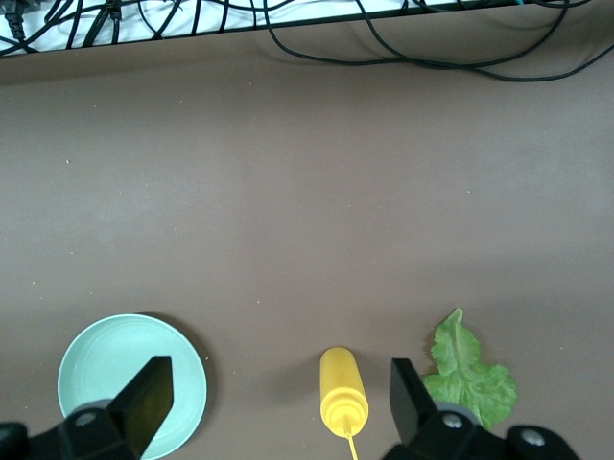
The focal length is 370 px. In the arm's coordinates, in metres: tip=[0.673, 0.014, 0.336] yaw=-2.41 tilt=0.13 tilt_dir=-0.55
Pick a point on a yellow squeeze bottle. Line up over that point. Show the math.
Yellow squeeze bottle: at (343, 406)
Spot straight below the gripper: (308, 278)
Offset right in the image ≈ 0.037 m
Offset up in the image ≈ -0.106 m
Image right, in the arm's axes = (cos(yaw), sin(yaw)) = (cos(-2.41), sin(-2.41)) = (-0.744, -0.668)
Image up, in the arm's axes = (-sin(yaw), cos(yaw)) = (0.668, -0.744)
Move = offset right × image right + offset up × image up = 0.037 × (-0.744, -0.668) + (-0.106) × (0.668, -0.744) = (-0.098, 0.054) m
Goal = tip + move = (0.673, 0.014) + (-0.098, 0.054) = (0.575, 0.068) m
Length of the move = √((-0.098)² + 0.054²) = 0.112 m
Lined up already (within 0.02 m)? 0.112 ≥ 0.02, so no
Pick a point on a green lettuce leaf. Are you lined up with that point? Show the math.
Green lettuce leaf: at (472, 383)
Spot straight below the gripper: (308, 278)
Offset right in the image ≈ 0.214 m
Offset up in the image ≈ -0.140 m
Image right, in the arm's axes = (cos(yaw), sin(yaw)) = (cos(-2.41), sin(-2.41)) = (-0.744, -0.668)
Image up, in the arm's axes = (-sin(yaw), cos(yaw)) = (0.668, -0.744)
Move = offset right × image right + offset up × image up = 0.214 × (-0.744, -0.668) + (-0.140) × (0.668, -0.744) = (-0.253, -0.039) m
Goal = tip + move = (0.673, 0.014) + (-0.253, -0.039) = (0.420, -0.025) m
Length of the move = √((-0.253)² + (-0.039)²) = 0.256 m
Lined up (within 0.02 m)? 0.256 ≥ 0.02, so no
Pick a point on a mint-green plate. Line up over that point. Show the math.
Mint-green plate: at (111, 350)
Spot straight below the gripper: (308, 278)
Offset right in the image ≈ -0.271 m
Offset up in the image ≈ -0.097 m
Image right, in the arm's axes = (cos(yaw), sin(yaw)) = (cos(-2.41), sin(-2.41)) = (-0.744, -0.668)
Image up, in the arm's axes = (-sin(yaw), cos(yaw)) = (0.668, -0.744)
Move = offset right × image right + offset up × image up = -0.271 × (-0.744, -0.668) + (-0.097) × (0.668, -0.744) = (0.137, 0.253) m
Goal = tip + move = (0.673, 0.014) + (0.137, 0.253) = (0.810, 0.267) m
Length of the move = √(0.137² + 0.253²) = 0.288 m
Lined up already (within 0.02 m)? 0.288 ≥ 0.02, so no
